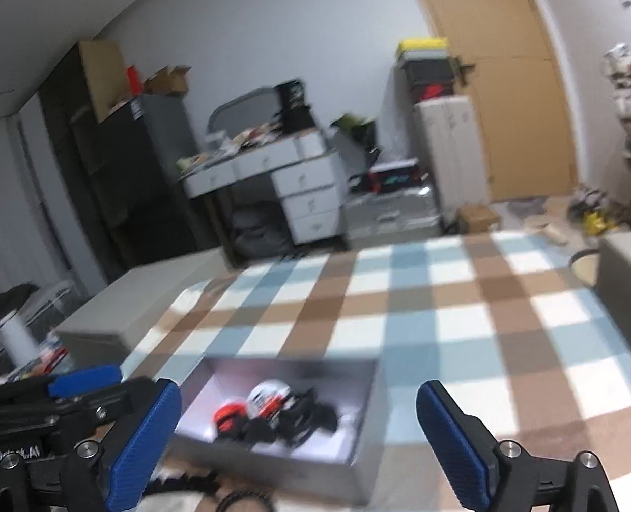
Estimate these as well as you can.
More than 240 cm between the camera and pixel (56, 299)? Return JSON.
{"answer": false}
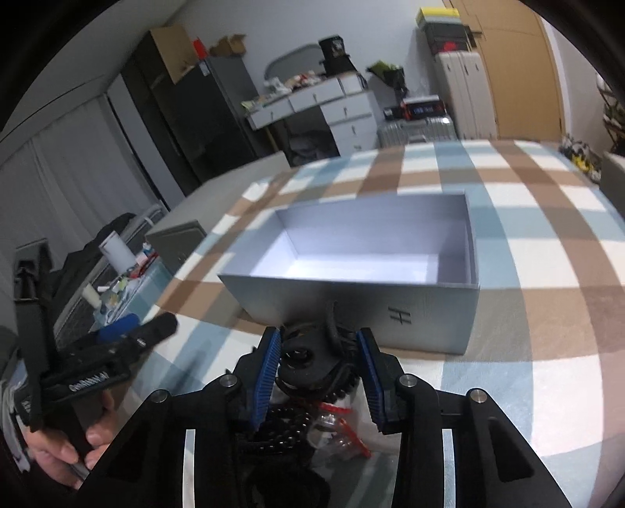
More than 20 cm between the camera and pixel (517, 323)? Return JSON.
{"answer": false}
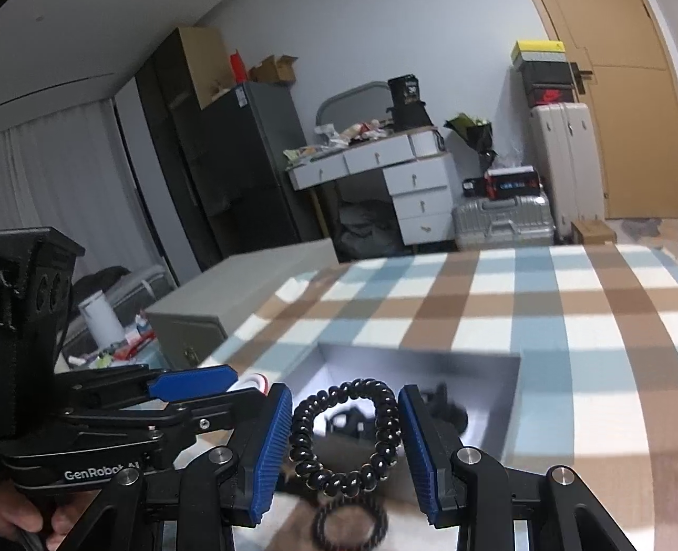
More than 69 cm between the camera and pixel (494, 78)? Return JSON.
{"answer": true}
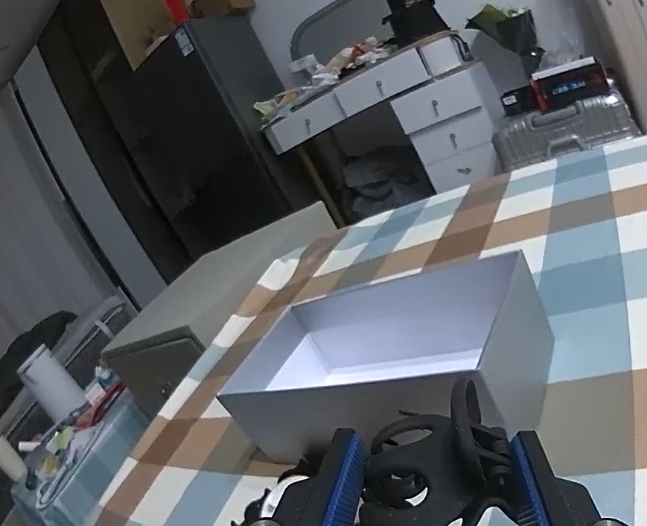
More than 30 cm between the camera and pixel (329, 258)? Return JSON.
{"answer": true}
